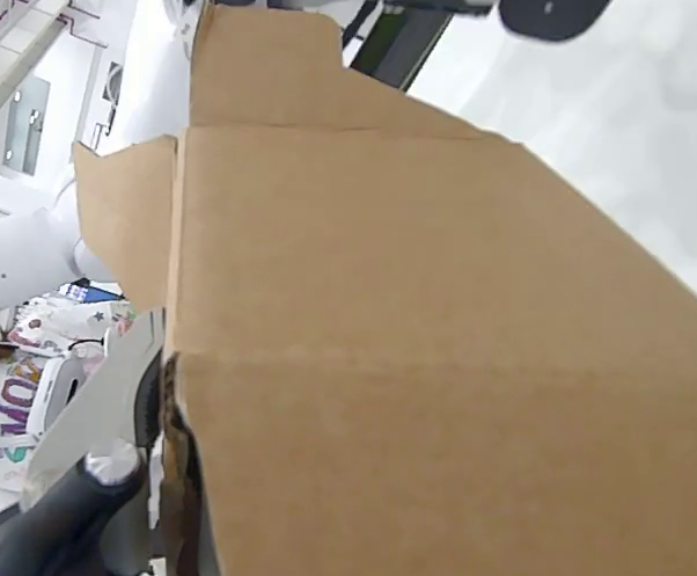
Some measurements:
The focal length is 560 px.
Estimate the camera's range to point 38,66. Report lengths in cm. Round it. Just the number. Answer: 565
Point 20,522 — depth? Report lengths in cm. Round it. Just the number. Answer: 7
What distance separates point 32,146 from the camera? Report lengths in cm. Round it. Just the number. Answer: 565
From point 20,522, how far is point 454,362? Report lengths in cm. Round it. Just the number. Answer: 6
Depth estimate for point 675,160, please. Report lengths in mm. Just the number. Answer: 314
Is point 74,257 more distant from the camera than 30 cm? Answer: Yep.
